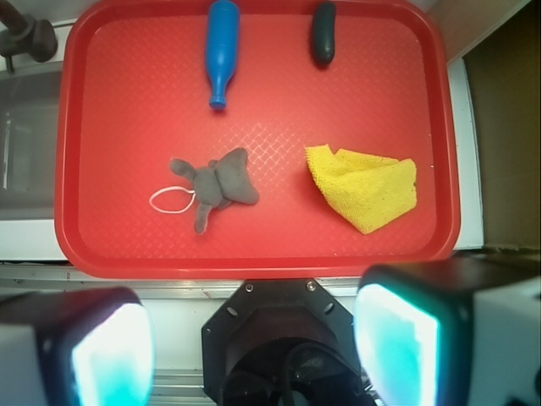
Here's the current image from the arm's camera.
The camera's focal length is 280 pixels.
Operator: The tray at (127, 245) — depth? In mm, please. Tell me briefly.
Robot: 281 millimeters from the camera.
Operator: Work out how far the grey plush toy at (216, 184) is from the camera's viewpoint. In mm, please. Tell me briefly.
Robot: 259 millimeters from the camera.
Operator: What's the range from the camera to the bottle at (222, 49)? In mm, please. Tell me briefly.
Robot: 272 millimeters from the camera.
